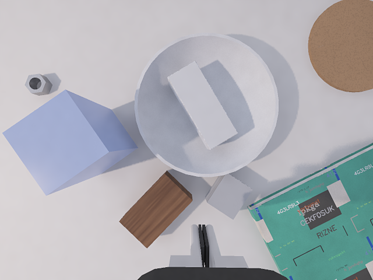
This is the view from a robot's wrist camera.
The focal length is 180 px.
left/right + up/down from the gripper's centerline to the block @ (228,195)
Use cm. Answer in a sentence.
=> To face the block @ (228,195) head-on, the hand should translate 3.0cm right and 1.8cm up.
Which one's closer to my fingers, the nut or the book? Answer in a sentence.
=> Of the nut and the book, the one with less distance to the fingertips is the book.
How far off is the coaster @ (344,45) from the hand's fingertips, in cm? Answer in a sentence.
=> The straight-line distance between the gripper tips and the coaster is 24.7cm.
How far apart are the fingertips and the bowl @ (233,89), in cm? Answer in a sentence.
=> From the fingertips, the distance to the bowl comes to 14.6cm.
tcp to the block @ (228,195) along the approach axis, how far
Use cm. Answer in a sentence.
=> In the gripper's forward direction, the gap from the tips to the block @ (228,195) measures 4.4cm.
